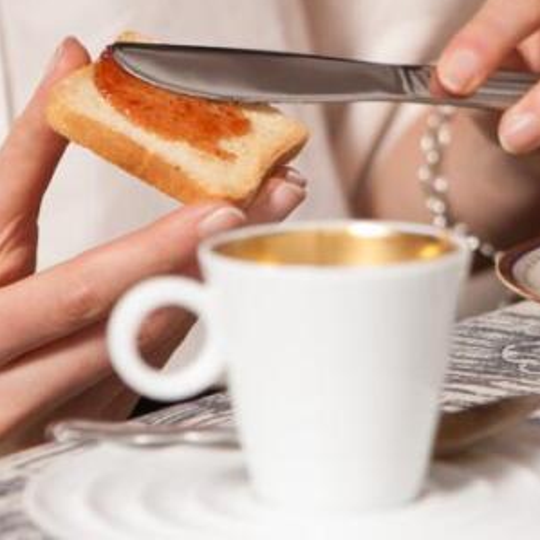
Question: Work out how far the slice of toast is from the camera's viewpoint. In centimeters, please. Just the number.
Answer: 76.5

Question: How far is the silver butter knife from where the picture was taken, in centimeters? Just the number.
Answer: 79.6

Question: how far is the silver butter knife seen at (x=340, y=80) from the white coffee cup seen at (x=315, y=353) in real life
In centimeters, please. Just the number.
Answer: 20.7

